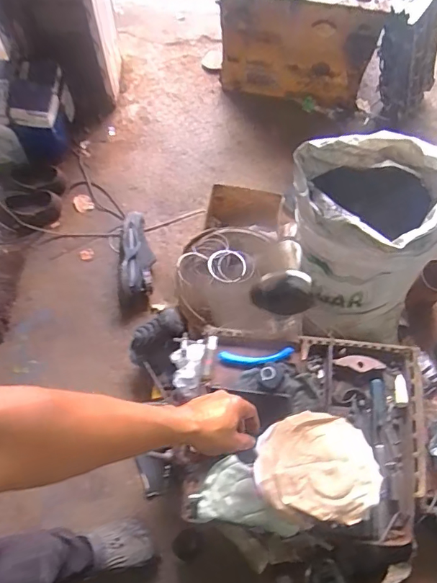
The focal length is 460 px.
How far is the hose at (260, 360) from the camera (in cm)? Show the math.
Edge pixels: (217, 358), (293, 354)
Actual size ≈ 15.4 cm
Size in the image = sqrt((293 - 217)^2 + (358 - 354)^2) = 76 px
Distance = focal length * actual size / size in the image = 460 * 15.4 / 76 = 93.2 cm
